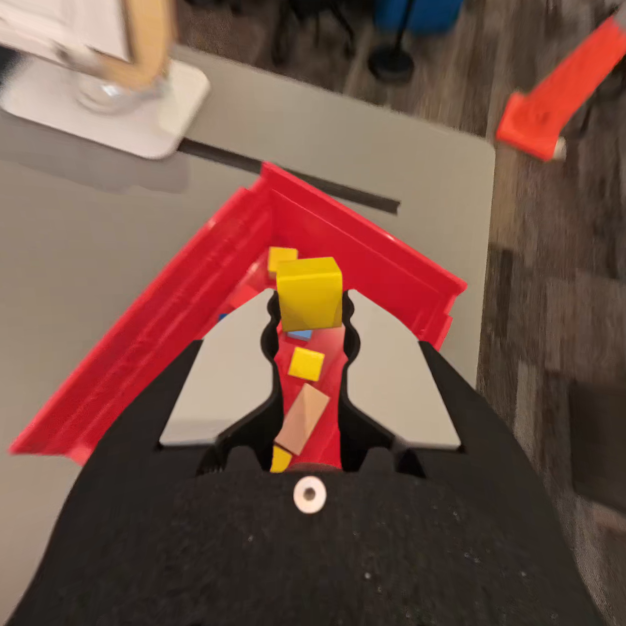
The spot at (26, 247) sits 30cm from the camera.
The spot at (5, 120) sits 33cm from the camera.
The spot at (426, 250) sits 35cm from the camera.
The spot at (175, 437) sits 6cm from the camera.
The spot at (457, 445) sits 6cm from the camera.
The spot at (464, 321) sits 33cm from the camera.
